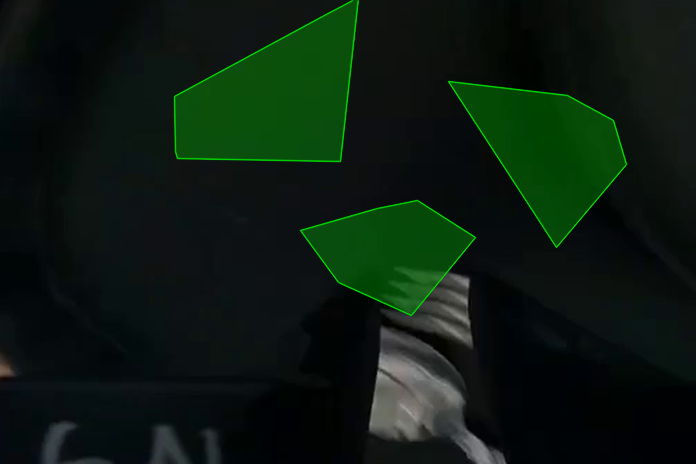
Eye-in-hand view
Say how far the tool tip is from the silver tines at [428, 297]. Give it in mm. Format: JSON {"value_mm": 42}
